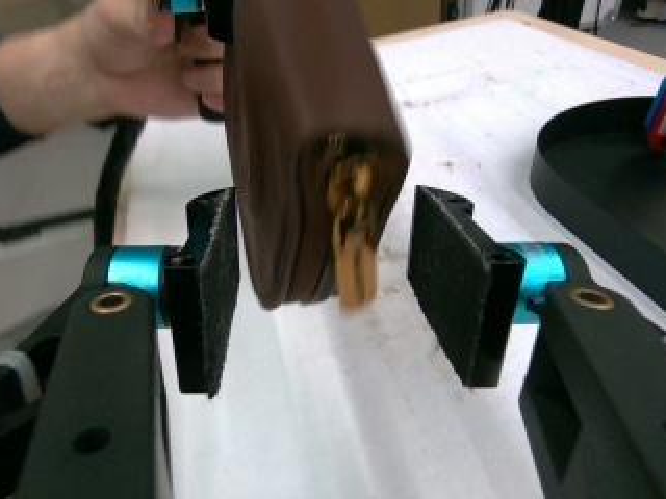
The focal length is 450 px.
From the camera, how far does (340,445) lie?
20.1 cm

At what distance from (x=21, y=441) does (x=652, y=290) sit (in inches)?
11.04

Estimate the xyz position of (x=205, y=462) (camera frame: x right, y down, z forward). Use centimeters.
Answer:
(-5.8, 9.6, 19.8)

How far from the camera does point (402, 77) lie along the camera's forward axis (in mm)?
509

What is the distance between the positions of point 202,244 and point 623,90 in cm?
47.6

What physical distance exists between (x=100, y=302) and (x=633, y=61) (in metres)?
0.57

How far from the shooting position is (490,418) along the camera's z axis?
0.21 m

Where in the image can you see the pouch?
(296, 134)

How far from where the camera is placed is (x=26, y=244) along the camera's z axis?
134.8 cm

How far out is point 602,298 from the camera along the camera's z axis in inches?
3.19

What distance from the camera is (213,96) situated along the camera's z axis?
0.25 metres

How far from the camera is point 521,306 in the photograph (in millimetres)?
92

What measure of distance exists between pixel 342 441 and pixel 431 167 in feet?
0.77

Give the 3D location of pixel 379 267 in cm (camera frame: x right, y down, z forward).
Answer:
(2.8, 1.1, 28.5)

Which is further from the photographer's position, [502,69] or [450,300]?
[502,69]

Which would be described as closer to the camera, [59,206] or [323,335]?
[323,335]

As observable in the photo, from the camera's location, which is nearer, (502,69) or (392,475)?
(392,475)

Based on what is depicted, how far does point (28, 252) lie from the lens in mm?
1320
